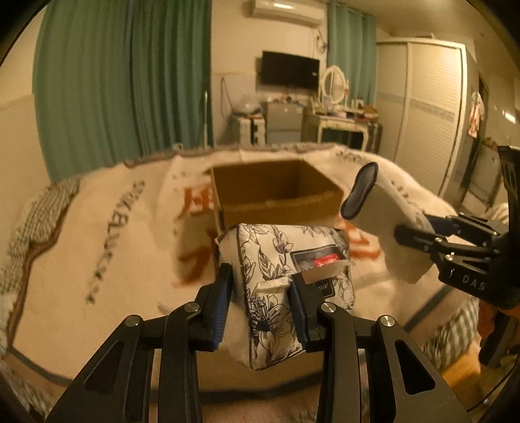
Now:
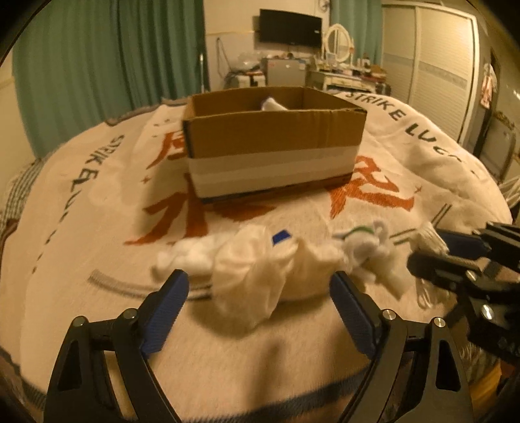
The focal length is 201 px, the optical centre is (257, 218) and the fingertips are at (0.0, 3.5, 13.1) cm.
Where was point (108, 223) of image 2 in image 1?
[151, 267]
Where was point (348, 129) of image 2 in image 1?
[328, 208]
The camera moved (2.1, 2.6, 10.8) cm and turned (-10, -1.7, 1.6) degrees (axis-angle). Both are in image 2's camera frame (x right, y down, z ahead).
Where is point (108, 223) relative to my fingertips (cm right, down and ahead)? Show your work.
In image 1: (151, 267)
Lens distortion: too large to triangulate
Depth by eye ~ 19.9 cm
Right of the camera ~ -18.6 cm
Down from the camera ~ 0.6 cm
From the fingertips = (right, down, depth) - fingertips = (-18.6, 0.6, 19.9) - (0.0, 3.5, 13.1) = (-18.6, -2.9, 6.8) cm
If I closed now, would that point be between the fingertips? no
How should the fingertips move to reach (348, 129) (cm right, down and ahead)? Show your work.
In image 1: (328, 208)
Lens distortion: too large to triangulate
Depth by eye ~ 19.6 cm
Right of the camera ~ 10.3 cm
Down from the camera ~ -10.1 cm
From the fingertips = (right, down, depth) - fingertips = (10.3, -10.1, 19.6) - (0.0, 3.5, 13.1) = (10.3, -13.6, 6.5) cm
If I closed now, would that point be between the fingertips? no
